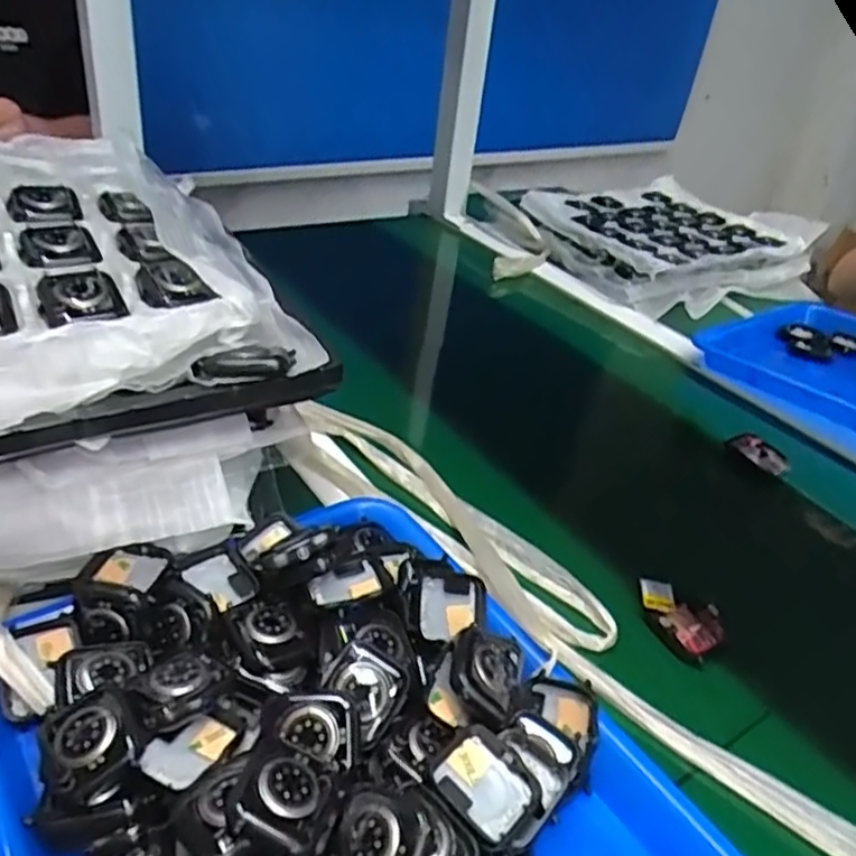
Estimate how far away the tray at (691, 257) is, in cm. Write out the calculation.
Endpoints: (519, 202), (807, 290)
Physical size ≈ 40.0 cm
Size in pixels = √((807 - 519)² + (290 - 202)²) = 301 px
Focal length ≈ 740 px
Distance from the camera = focal length · physical size / size in pixels = 740 · 40.0 / 301 = 98.3 cm
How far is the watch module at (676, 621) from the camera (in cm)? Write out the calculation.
Endpoints: (640, 596), (724, 636)
Physical size ≈ 5.7 cm
Size in pixels = √((724 - 640)² + (636 - 596)²) = 93 px
Distance from the camera = focal length · physical size / size in pixels = 740 · 5.7 / 93 = 45.4 cm
